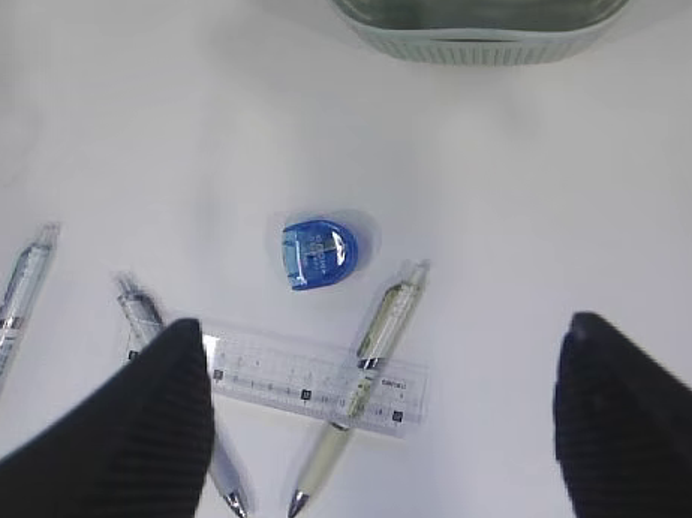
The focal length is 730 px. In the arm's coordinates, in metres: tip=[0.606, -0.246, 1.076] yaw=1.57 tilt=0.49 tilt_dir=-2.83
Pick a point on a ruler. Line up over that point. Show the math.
Ruler: pixel (279, 376)
Where the gripper would land: (451, 246)
Offset right in the image ≈ -0.095 m
Offset up in the image ≈ -0.072 m
Image right, in the arm's axes = (cos(yaw), sin(yaw)) = (cos(1.57), sin(1.57)) = (0.001, 1.000)
Image up, in the arm's axes = (-sin(yaw), cos(yaw)) = (-1.000, 0.001)
Move = offset right × image right + offset up × image up = -0.095 × (0.001, 1.000) + (-0.072) × (-1.000, 0.001) = (0.072, -0.095) m
Target = tip + move = (0.606, -0.246) + (0.072, -0.095) = (0.678, -0.341) m
Distance to move = √(0.072² + (-0.095)²) = 0.119 m
Lined up before moving (within 0.02 m)? 0.119 ≥ 0.02, so no
